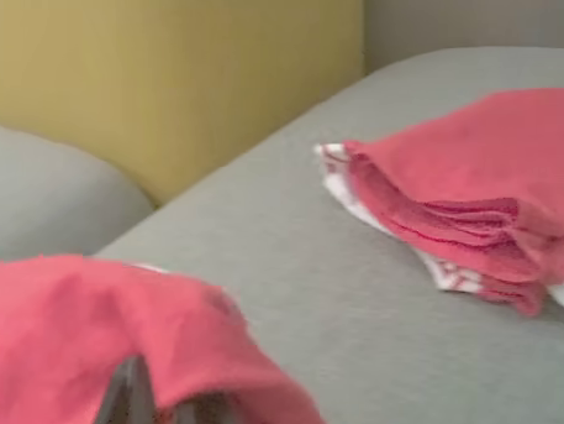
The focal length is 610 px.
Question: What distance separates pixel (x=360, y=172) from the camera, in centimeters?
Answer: 34.7

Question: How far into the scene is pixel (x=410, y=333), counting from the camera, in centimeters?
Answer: 29.1

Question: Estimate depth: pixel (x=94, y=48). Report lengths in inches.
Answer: 24.6

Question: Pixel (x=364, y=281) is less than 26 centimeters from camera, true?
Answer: no

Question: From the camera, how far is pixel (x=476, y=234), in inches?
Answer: 12.1

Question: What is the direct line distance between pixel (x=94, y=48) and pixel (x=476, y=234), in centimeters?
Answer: 45.9

